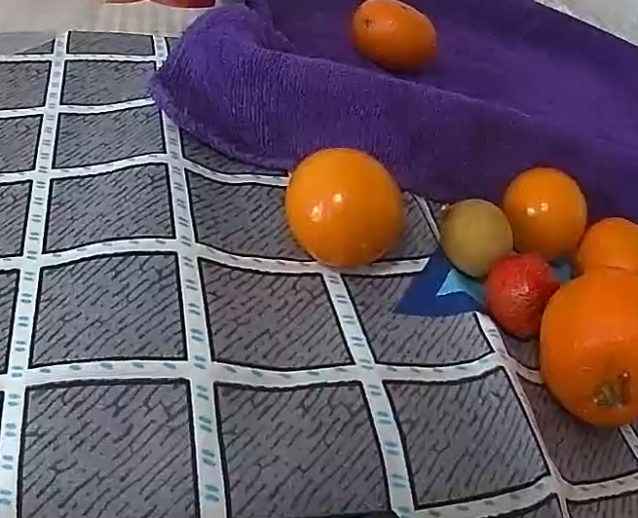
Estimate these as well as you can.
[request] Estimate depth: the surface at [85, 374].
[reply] 123 mm, roughly.
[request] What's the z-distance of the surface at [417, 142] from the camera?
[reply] About 197 mm.
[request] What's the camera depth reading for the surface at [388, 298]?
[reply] Approximately 170 mm.
